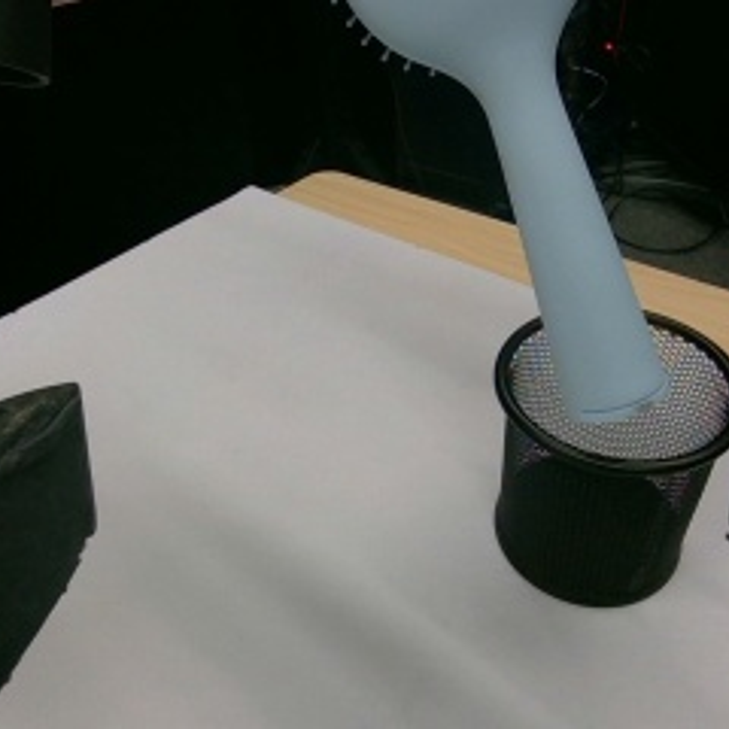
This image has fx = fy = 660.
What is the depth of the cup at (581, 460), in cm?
23.9
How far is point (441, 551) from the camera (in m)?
0.31
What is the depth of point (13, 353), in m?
0.46
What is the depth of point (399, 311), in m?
0.46
